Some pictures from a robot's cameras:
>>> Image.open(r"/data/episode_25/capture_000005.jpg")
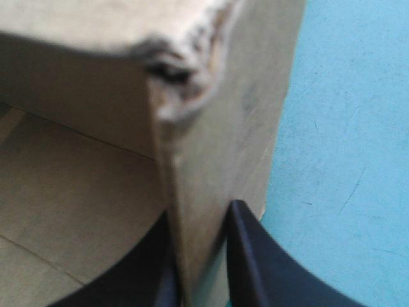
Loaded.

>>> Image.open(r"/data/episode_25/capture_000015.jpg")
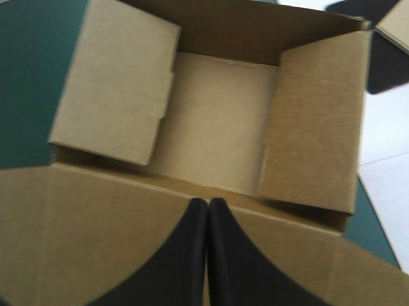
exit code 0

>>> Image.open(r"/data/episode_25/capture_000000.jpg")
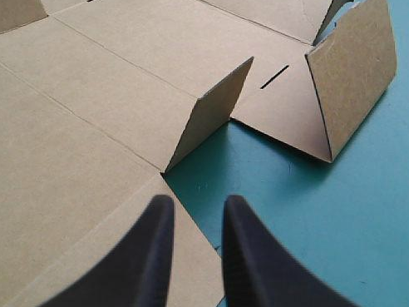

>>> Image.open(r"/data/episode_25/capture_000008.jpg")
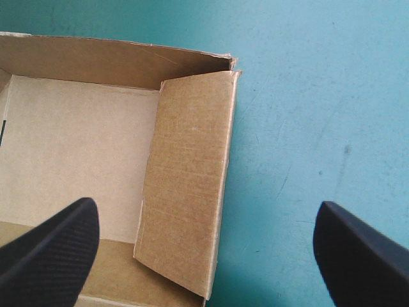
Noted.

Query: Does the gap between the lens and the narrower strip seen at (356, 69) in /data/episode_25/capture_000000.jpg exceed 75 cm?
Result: No
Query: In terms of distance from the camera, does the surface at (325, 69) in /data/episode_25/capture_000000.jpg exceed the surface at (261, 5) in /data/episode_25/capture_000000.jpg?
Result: No
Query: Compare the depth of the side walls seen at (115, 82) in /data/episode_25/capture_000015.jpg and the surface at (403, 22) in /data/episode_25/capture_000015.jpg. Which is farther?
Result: The surface at (403, 22) in /data/episode_25/capture_000015.jpg
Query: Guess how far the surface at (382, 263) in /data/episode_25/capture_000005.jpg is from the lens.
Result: 20.3 cm
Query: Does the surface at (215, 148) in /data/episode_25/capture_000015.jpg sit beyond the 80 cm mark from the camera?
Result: No
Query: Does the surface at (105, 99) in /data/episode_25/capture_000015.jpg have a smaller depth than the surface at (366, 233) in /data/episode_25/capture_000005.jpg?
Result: No
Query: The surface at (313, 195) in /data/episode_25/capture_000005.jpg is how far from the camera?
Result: 23.1 cm
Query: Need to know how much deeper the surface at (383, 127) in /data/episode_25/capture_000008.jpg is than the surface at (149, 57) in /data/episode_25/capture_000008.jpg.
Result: 5.4 cm
